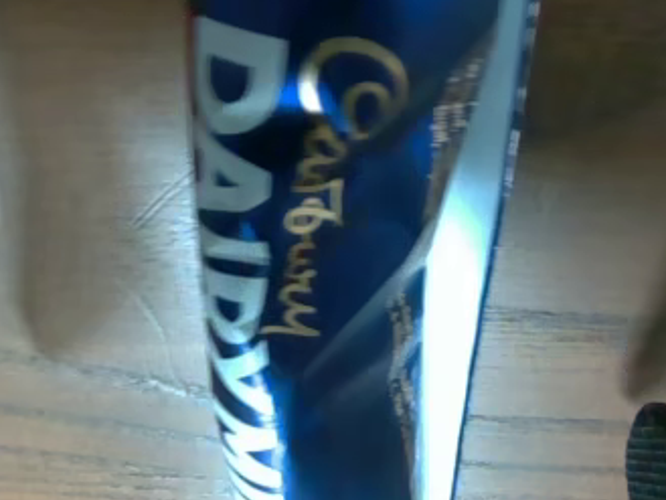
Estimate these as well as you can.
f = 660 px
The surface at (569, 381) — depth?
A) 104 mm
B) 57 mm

A) 104 mm

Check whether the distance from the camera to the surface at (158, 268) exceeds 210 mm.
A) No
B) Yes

A) No

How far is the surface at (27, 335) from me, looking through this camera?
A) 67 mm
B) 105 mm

B) 105 mm

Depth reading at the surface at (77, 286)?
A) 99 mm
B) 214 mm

A) 99 mm

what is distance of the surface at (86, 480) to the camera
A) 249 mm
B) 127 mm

B) 127 mm

